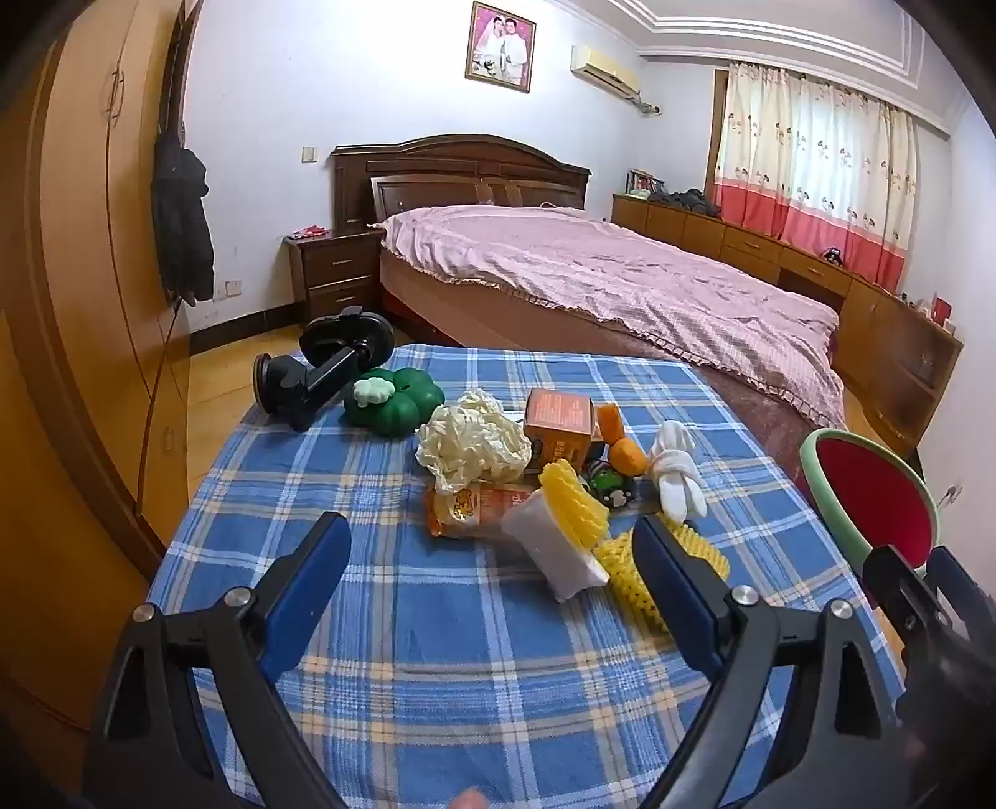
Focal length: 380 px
If you cut the picture in two and binned the half with the black suction mount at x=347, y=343, which half, left or right, did you bin? left
Pulling the black suction mount toward the side edge of the photo it's farthest from: right or left? right
